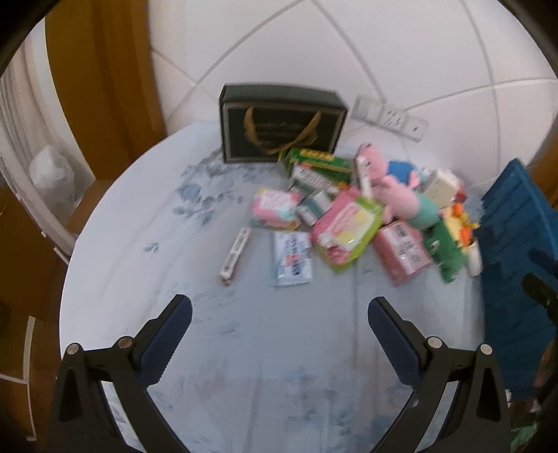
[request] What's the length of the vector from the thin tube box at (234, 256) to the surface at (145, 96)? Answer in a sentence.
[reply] Between the thin tube box at (234, 256) and the surface at (145, 96), the distance is 564 mm.
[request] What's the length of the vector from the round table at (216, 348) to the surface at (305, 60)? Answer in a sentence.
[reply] Between the round table at (216, 348) and the surface at (305, 60), the distance is 681 mm.
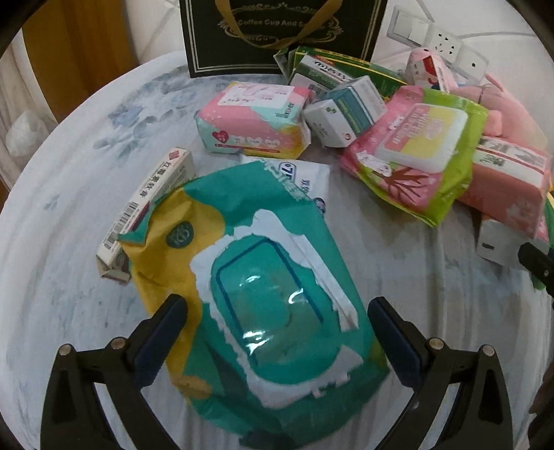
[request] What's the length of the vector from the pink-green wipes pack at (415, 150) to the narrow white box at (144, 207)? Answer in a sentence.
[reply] Between the pink-green wipes pack at (415, 150) and the narrow white box at (144, 207), the distance is 194 mm.
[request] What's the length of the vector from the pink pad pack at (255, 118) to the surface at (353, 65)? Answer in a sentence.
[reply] Between the pink pad pack at (255, 118) and the surface at (353, 65), the distance is 176 mm.
